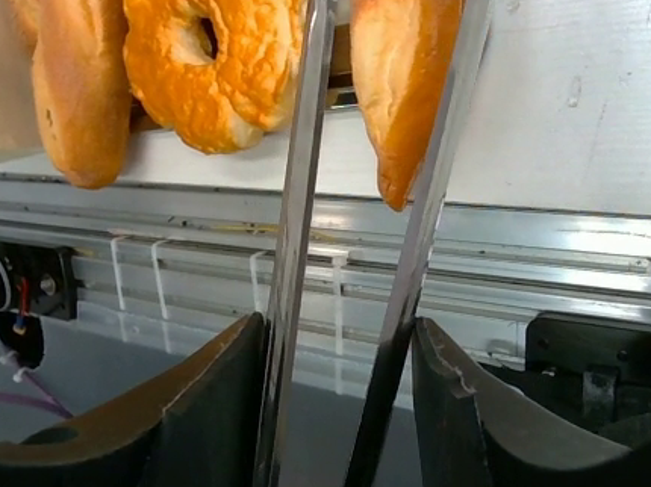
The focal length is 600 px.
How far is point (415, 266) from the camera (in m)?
0.149
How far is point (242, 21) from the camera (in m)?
0.324
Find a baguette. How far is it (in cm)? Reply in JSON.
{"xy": [84, 100], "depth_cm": 38.9}
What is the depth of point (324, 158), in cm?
36.6
